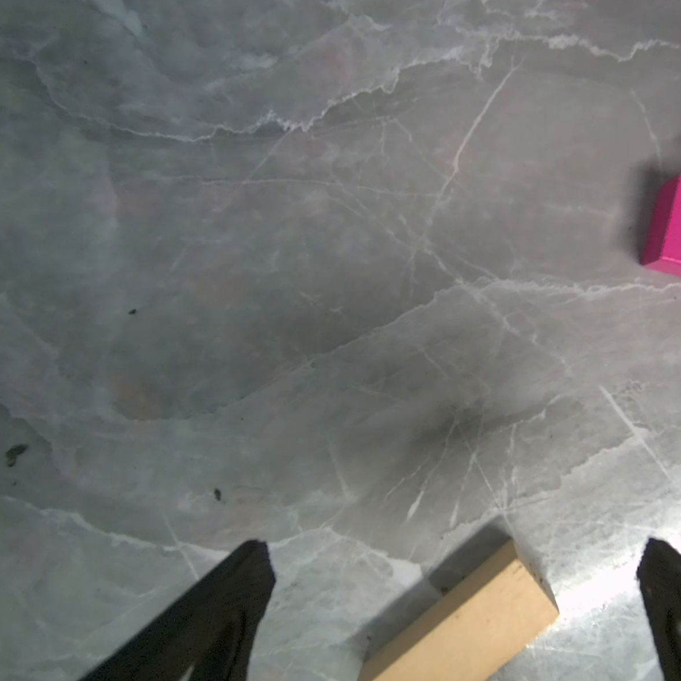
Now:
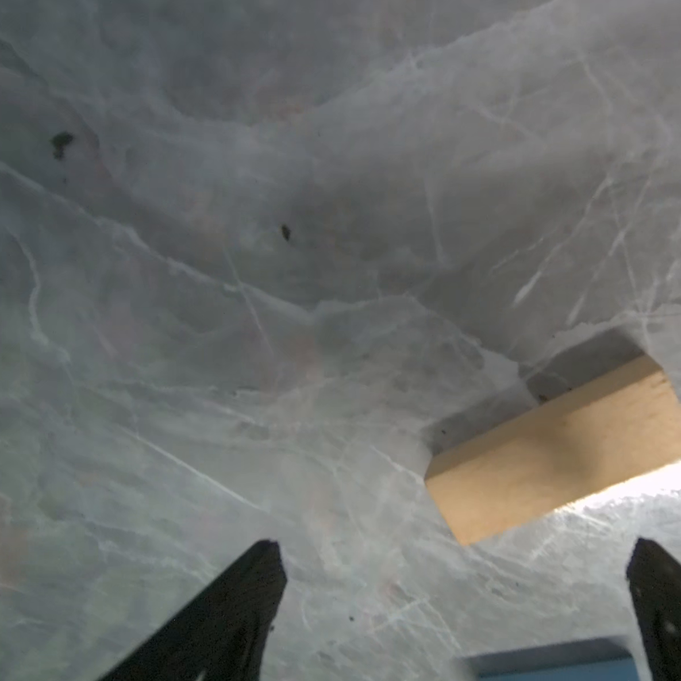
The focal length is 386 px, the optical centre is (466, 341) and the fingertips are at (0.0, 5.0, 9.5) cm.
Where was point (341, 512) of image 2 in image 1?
out of view
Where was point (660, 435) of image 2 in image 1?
[529, 610]
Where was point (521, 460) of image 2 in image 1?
[432, 656]
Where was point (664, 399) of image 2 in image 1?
[524, 581]
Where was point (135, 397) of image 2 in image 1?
[69, 673]
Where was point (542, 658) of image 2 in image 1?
out of view
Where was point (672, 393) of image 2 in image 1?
[528, 574]
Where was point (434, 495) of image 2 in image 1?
out of view
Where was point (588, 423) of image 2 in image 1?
[475, 612]
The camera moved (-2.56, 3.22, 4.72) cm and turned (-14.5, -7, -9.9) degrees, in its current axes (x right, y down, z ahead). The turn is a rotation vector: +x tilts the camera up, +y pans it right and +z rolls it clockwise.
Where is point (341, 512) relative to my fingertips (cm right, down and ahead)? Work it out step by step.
Match in image 1: out of view, so can't triangulate
Depth ≈ 14.4 cm
Right of the camera ≈ -4.7 cm
Down from the camera ≈ 6.0 cm
Offset = (right, down, depth) − fingertips = (-4.7, 6.0, 14.4) − (0.0, 5.0, 9.5) = (-4.7, 1.0, 4.9) cm
Would the fingertips close on that exact spot? no
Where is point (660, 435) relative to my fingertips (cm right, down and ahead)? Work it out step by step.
Match in image 1: (529, 610)
Lens distortion: small
With the camera's turn undone = (529, 610) rotated by (14.5, 7, 9.9) degrees = (532, 498)
Shift in x = 532 − 660 = -128 px
Pixels from centre = 532 − 466 = 66 px
Depth = (focal length × move right − pixels from centre × move ahead) / shift = (386 × (-2.56) − 66 × 4.72) / (-128) = (-988.16 − 311.52) / (-128) = -1299.68 / (-128) = 10.2 cm
Right of the camera ≈ 5.1 cm
Down from the camera ≈ 2.3 cm
Offset = (right, down, depth) − fingertips = (5.1, 2.3, 10.2) − (0.0, 5.0, 9.5) = (5.1, -2.7, 0.7) cm
Would the fingertips close on that exact spot? no
